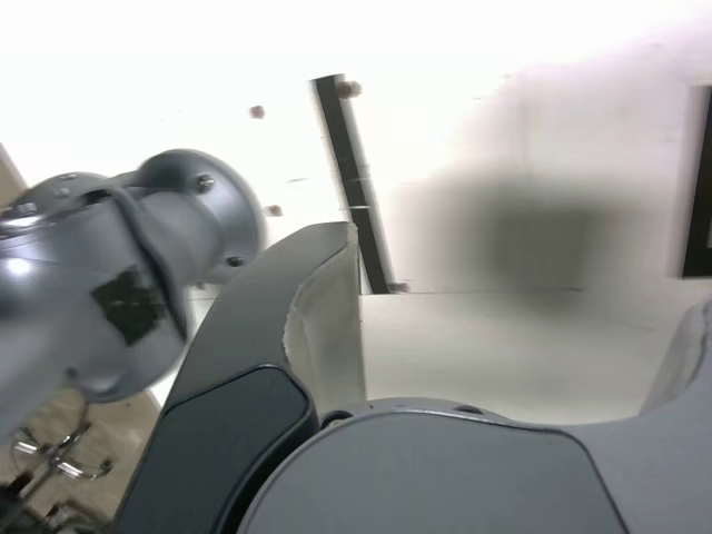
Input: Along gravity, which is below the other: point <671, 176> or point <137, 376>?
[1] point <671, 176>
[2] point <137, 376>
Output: [1] point <671, 176>
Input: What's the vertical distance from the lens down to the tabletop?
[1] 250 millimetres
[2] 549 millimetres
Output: [1] 250 millimetres
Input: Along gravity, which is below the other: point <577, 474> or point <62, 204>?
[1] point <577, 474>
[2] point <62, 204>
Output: [2] point <62, 204>
